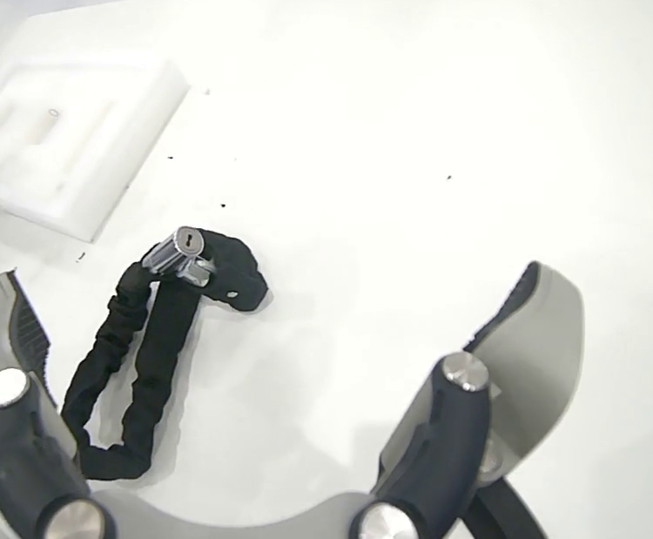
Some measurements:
1. Which is farther out, the surface at x=350, y=247 or the foam tray @ x=72, y=140?
foam tray @ x=72, y=140
2. Depth estimate for the surface at x=640, y=221, please. In centimetres, please. Just the number.
26.7
3. I need to know which of the surface at x=565, y=0 and the surface at x=461, y=313 is farther from the camera.
surface at x=565, y=0
4. Hey, which is nearer the camera, the surface at x=171, y=7 or the surface at x=72, y=337?
surface at x=72, y=337
